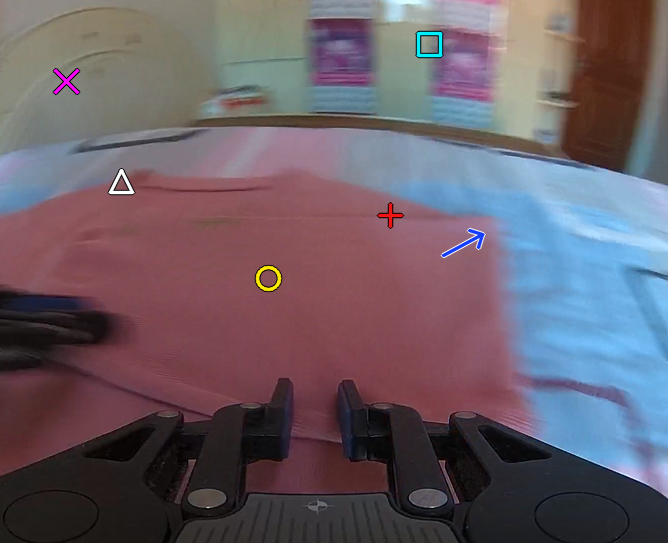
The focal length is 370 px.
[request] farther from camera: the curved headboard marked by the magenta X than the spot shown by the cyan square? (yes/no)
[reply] no
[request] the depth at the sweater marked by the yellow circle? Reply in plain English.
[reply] I'd estimate 24.2 centimeters.
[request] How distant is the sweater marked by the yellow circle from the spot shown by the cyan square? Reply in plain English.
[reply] Just about 226.9 centimeters.
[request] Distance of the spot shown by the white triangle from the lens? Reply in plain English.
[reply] Its depth is about 38.8 centimeters.
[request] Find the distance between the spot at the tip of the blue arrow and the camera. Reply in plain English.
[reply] Maybe 28.0 centimeters.
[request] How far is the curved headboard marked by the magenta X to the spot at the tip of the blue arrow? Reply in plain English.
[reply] That's roughly 139.5 centimeters.
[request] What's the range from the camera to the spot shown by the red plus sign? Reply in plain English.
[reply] The depth is 30.4 centimeters.
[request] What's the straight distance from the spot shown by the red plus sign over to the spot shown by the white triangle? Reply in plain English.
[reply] Close to 31.6 centimeters.
